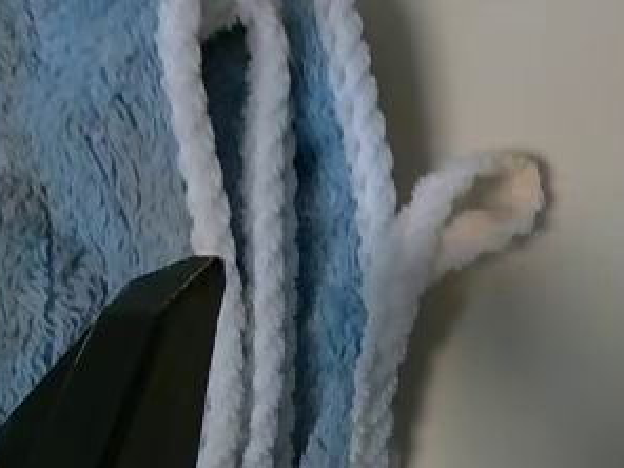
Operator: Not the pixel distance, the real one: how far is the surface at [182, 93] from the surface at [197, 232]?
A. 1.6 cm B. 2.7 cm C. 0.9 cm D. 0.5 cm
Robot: B
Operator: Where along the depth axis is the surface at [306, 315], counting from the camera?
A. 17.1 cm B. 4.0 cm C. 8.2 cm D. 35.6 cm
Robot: A
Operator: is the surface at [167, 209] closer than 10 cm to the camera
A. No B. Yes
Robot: A
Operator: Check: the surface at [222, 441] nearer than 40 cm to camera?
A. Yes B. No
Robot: A
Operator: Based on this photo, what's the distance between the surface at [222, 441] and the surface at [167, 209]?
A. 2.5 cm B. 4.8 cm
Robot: B
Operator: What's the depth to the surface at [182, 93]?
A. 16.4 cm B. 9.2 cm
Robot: A
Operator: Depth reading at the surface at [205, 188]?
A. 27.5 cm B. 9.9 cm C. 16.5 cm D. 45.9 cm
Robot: C
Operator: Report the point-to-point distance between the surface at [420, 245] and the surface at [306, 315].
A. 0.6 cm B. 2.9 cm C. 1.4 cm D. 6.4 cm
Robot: B
